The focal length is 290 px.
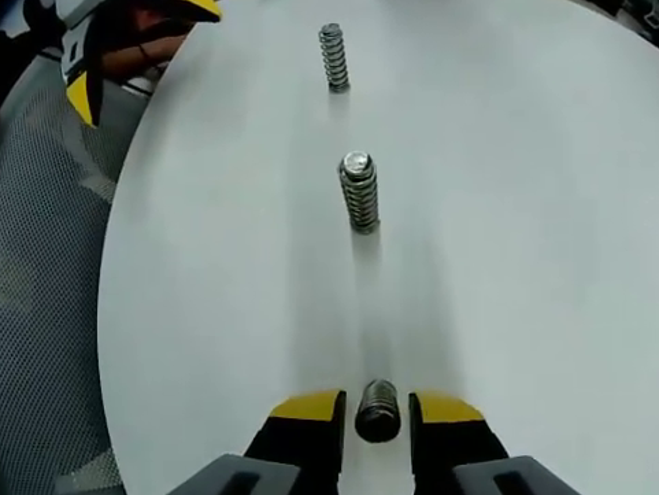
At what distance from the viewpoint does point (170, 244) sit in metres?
0.185

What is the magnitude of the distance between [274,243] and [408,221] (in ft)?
0.260

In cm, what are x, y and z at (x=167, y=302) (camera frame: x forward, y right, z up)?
(17.1, -11.0, -3.4)

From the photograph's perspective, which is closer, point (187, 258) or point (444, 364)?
point (444, 364)

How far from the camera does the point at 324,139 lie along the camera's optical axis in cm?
18.9

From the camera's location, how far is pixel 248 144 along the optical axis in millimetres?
200

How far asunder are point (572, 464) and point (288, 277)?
218mm

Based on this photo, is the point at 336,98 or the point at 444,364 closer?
the point at 444,364

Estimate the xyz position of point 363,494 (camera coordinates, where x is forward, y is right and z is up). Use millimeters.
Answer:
(115, 13, -134)

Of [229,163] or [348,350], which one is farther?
[229,163]

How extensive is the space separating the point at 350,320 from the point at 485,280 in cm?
7.8

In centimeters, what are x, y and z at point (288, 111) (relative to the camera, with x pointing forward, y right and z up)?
(20.5, -3.4, 10.4)

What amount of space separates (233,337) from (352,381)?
7.2 centimetres

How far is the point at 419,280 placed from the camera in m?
0.149

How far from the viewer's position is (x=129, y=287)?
0.182 m

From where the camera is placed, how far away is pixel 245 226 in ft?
0.582

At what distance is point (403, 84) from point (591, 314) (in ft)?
0.705

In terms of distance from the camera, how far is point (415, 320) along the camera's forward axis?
0.469 feet

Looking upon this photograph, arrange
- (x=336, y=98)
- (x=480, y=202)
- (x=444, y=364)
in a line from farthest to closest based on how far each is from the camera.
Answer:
(x=336, y=98)
(x=480, y=202)
(x=444, y=364)

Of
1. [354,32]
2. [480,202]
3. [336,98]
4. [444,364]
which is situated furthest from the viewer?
[354,32]

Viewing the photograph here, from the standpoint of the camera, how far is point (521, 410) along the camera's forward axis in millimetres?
115

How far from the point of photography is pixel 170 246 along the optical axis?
18.5 cm

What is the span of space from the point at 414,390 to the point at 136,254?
0.215 metres
